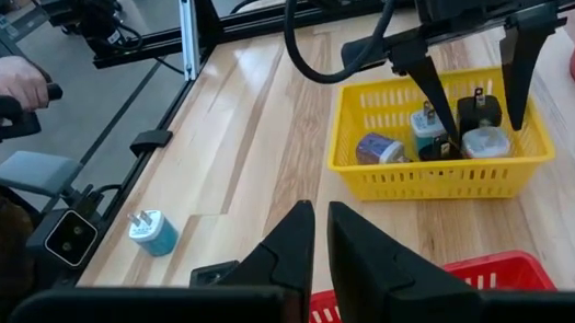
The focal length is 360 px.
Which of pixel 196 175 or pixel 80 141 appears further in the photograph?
pixel 80 141

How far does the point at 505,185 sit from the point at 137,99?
8.151 feet

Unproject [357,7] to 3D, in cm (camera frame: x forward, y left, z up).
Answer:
(56.1, -11.1, 24.5)

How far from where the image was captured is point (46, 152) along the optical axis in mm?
2256

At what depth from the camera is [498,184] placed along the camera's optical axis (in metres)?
0.265

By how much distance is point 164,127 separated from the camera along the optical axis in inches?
19.61

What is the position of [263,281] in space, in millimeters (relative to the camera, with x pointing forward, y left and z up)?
(61, 4, -20)

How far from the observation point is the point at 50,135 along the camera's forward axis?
7.915 ft

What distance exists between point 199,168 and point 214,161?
0.018 metres

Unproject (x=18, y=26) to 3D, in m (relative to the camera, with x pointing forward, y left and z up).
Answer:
(3.195, 2.461, 1.230)

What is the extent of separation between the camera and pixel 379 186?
0.291 m

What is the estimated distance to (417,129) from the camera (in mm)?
314

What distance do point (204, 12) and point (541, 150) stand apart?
0.543 m

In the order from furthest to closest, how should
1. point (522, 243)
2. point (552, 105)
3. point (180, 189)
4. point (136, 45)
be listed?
point (136, 45) → point (180, 189) → point (552, 105) → point (522, 243)

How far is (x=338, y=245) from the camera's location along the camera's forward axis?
3.54 inches

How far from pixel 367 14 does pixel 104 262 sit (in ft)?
1.646

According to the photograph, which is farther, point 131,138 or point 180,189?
point 131,138

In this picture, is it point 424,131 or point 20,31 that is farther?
point 20,31

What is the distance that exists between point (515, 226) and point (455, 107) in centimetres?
11.7

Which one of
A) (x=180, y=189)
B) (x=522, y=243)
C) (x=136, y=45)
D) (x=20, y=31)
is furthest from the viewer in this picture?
(x=20, y=31)

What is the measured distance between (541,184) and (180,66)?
1.775 feet

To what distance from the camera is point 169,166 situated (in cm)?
43.5

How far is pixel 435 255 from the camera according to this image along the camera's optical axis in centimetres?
26.6
